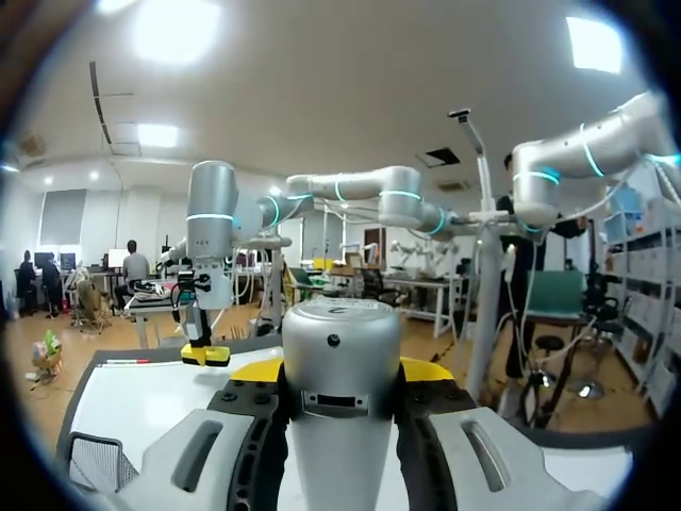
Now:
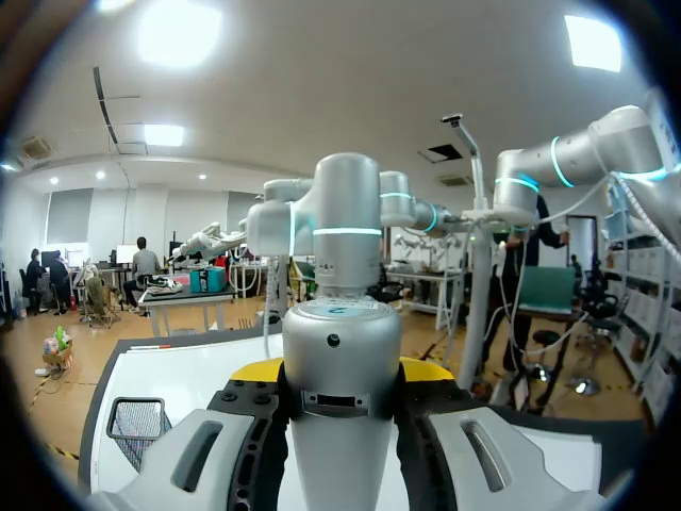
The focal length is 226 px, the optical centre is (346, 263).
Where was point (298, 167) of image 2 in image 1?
[294, 171]
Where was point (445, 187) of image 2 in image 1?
[442, 192]
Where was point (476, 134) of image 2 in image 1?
[474, 137]
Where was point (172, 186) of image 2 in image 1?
[166, 190]
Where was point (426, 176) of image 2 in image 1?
[424, 179]
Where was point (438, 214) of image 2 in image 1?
[446, 215]
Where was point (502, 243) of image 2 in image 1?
[511, 246]
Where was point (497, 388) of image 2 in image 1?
[504, 397]
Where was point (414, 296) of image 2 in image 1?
[411, 303]
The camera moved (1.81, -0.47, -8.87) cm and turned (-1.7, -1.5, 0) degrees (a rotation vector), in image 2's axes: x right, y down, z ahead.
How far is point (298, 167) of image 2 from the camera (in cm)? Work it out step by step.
In image 1: (294, 171)
Lens distortion: too large to triangulate
Depth ≈ 385.3 cm
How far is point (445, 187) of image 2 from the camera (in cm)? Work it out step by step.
In image 1: (442, 192)
Lens distortion: too large to triangulate
Depth ≈ 440.1 cm
